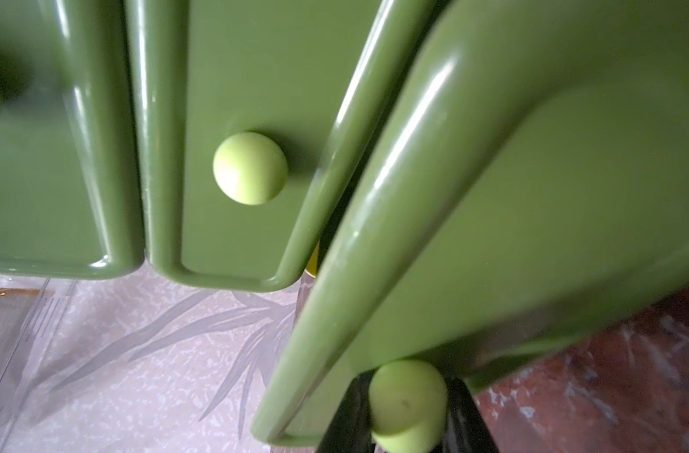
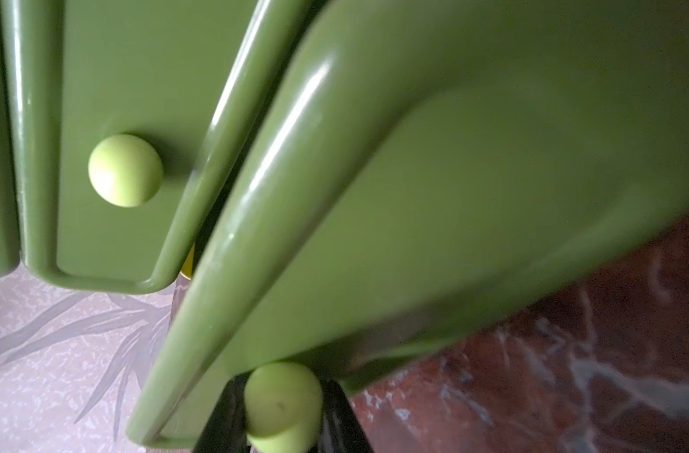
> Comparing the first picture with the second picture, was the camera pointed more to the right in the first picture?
no
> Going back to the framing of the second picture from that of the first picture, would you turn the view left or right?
right
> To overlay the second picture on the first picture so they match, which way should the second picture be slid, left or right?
right
